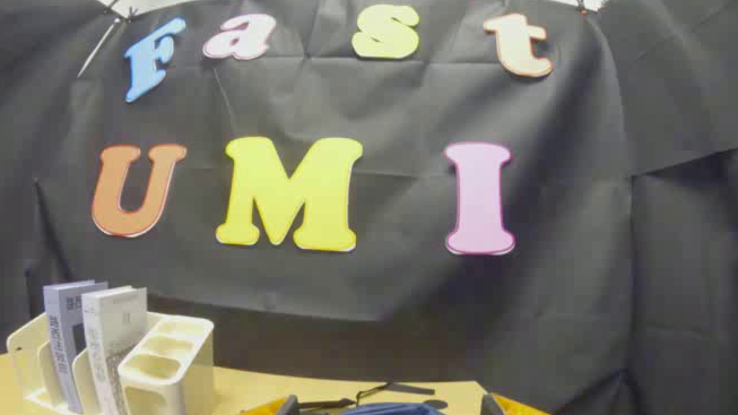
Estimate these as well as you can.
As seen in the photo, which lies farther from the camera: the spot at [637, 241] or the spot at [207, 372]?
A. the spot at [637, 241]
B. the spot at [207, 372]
A. the spot at [637, 241]

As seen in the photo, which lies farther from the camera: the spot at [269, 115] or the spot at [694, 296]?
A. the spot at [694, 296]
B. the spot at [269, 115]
B. the spot at [269, 115]

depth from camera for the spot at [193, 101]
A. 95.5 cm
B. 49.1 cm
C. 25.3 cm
A. 95.5 cm

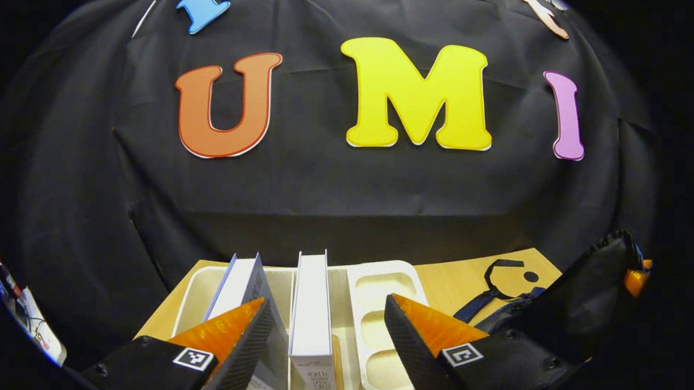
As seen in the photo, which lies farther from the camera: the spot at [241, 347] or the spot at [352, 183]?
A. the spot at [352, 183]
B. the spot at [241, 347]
A. the spot at [352, 183]

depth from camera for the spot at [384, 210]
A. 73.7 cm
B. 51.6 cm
B. 51.6 cm

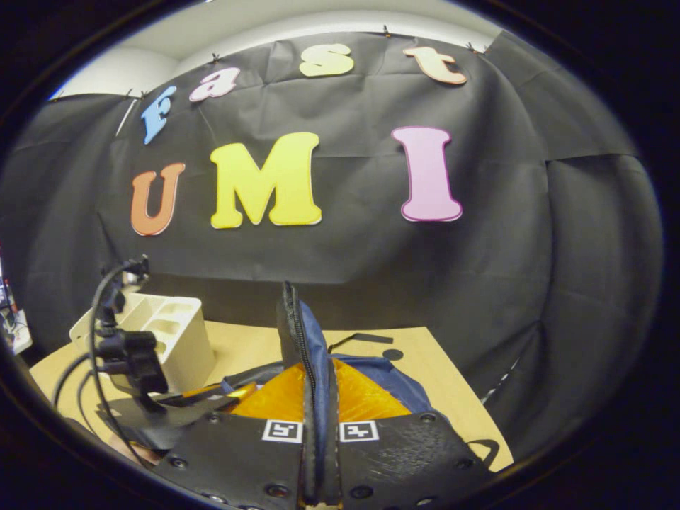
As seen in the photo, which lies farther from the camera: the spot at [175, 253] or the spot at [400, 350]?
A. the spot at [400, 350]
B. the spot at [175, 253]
B. the spot at [175, 253]

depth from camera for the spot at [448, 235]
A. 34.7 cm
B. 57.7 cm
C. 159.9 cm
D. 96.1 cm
B. 57.7 cm

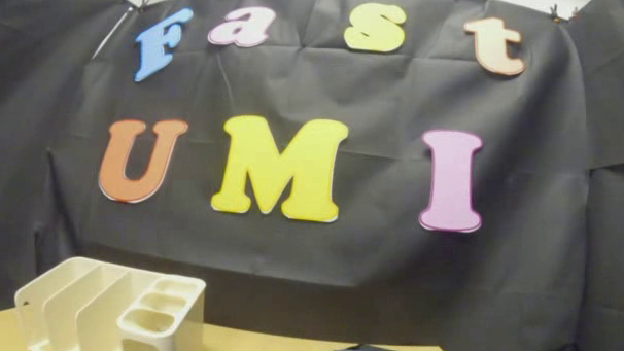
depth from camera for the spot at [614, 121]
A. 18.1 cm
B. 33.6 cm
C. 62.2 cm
C. 62.2 cm

